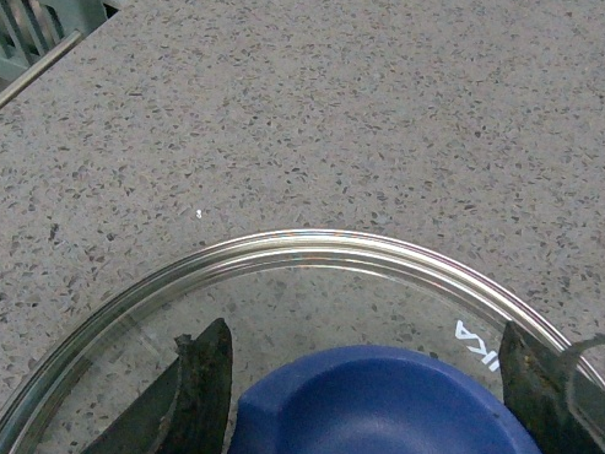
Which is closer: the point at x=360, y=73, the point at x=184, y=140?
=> the point at x=184, y=140
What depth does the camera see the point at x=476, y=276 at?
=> 15cm
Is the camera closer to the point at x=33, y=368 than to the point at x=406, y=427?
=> no
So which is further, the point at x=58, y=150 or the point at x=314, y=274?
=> the point at x=58, y=150
